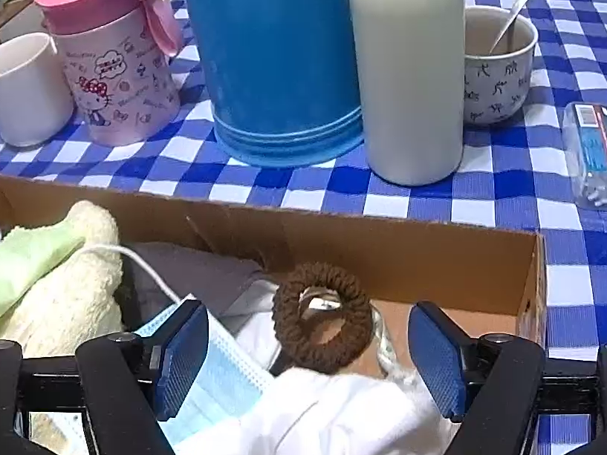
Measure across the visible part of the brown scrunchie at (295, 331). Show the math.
Actual span ≈ 4.8 cm
Opposite edges: (273, 318), (371, 318)
Apparent span = 371 - 273 = 98 px
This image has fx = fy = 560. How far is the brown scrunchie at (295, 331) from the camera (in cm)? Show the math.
Depth = focal length · actual span / apparent span = 560 · 4.8 / 98 = 27.4 cm
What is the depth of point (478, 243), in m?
0.244
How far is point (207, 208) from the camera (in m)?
0.282
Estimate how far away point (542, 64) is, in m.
0.457
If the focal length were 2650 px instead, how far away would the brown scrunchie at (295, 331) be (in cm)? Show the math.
Depth = focal length · actual span / apparent span = 2650 · 4.8 / 98 = 129.8 cm
